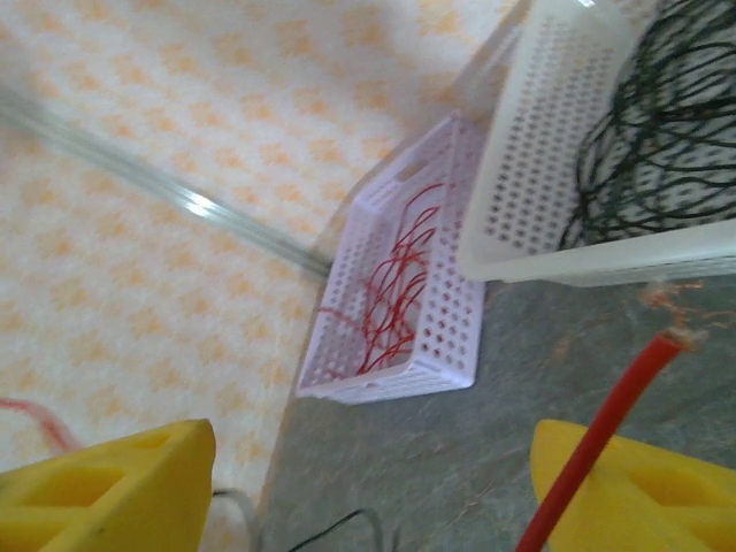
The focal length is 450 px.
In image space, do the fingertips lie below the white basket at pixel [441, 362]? yes
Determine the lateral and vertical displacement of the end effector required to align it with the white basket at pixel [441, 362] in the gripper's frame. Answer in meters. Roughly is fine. right: 0.06, then down: 0.18
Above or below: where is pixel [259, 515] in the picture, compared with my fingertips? below
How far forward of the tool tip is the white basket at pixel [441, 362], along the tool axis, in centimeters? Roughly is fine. 26
